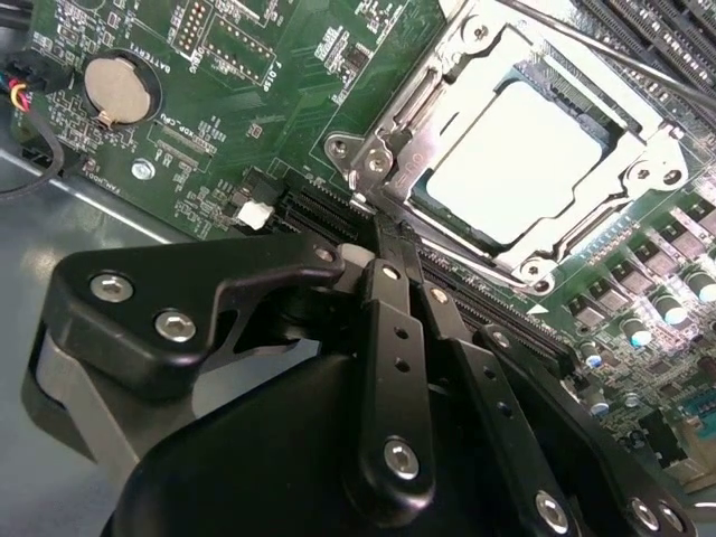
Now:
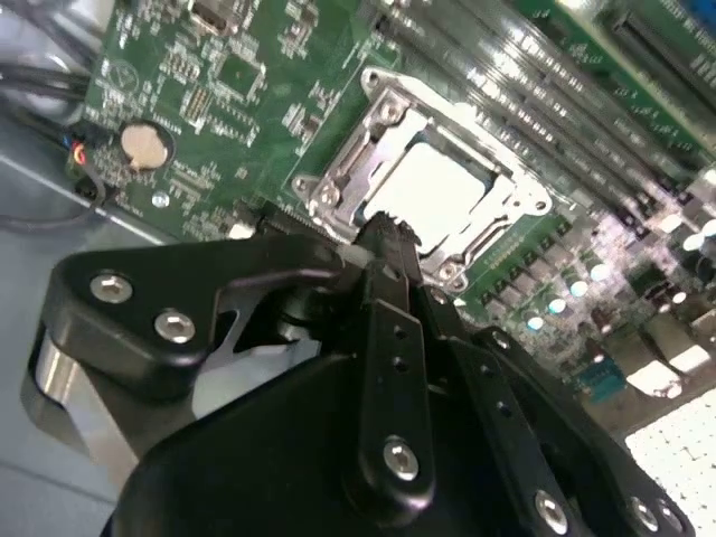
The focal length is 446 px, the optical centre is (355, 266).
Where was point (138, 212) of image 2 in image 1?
[113, 186]
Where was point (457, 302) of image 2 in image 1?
[535, 309]
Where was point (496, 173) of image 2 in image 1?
[621, 129]
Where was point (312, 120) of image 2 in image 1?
[359, 49]
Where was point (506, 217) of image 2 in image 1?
[625, 193]
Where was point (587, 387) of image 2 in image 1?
[694, 417]
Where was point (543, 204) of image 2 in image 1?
[677, 174]
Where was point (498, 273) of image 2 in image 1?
[597, 271]
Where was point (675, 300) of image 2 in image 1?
out of view
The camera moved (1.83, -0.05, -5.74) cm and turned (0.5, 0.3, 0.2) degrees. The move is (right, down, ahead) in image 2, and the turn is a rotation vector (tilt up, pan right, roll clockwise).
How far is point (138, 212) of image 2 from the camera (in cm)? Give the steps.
In image 1: (113, 186)
Lens distortion: small
Without the rotation = (113, 186) rotated by (-0.5, -0.3, -0.2) degrees = (110, 191)
Shift in x = 110 - 138 = -28 px
Pixels from centre = 110 - 355 = -245 px
Depth = (focal length * move right - pixels from centre * move ahead) / shift = (446 * 1.83 - (-245) * (-5.74)) / (-28) = (816.18 - 1406.3) / (-28) = -590.12 / (-28) = 21.1 cm
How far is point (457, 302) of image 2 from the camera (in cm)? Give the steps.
In image 1: (535, 309)
Lens distortion: small
Without the rotation = (535, 309) rotated by (-0.5, -0.3, -0.2) degrees = (533, 312)
Shift in x = 533 - 457 = 76 px
Pixels from centre = 533 - 355 = 178 px
Depth = (focal length * move right - pixels from centre * move ahead) / shift = (446 * 1.83 - 178 * (-5.74)) / 76 = (816.18 - (-1021.72)) / 76 = 1837.9 / 76 = 24.2 cm
